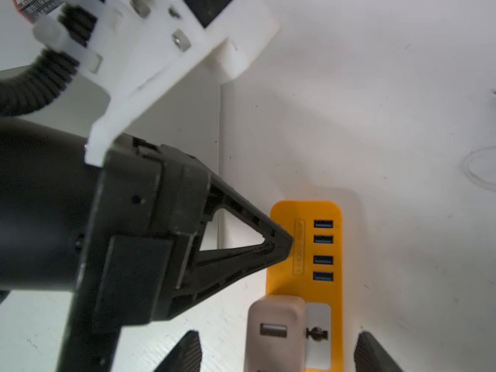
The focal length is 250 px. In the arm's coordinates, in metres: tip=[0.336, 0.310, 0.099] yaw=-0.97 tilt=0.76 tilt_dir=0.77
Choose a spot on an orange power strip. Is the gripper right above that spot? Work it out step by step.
Orange power strip: at (281, 283)
Spot straight below the gripper: (283, 328)
Offset right in the picture ≈ -0.003 m
Offset up in the picture ≈ 0.022 m
Picture right, in the arm's axes = (cos(yaw), sin(yaw)) = (cos(-0.97), sin(-0.97)) = (0.565, -0.825)
Picture up, in the arm's axes = (-sin(yaw), cos(yaw)) = (0.825, 0.565)
Move = offset right × picture right + offset up × picture up = -0.003 × (0.565, -0.825) + 0.022 × (0.825, 0.565) = (0.016, 0.015) m
Goal = tip + move = (0.336, 0.310) + (0.016, 0.015) = (0.352, 0.325) m
Length of the move = √(0.016² + 0.015²) = 0.022 m
Lined up (within 0.02 m)? 0.022 ≥ 0.02, so no
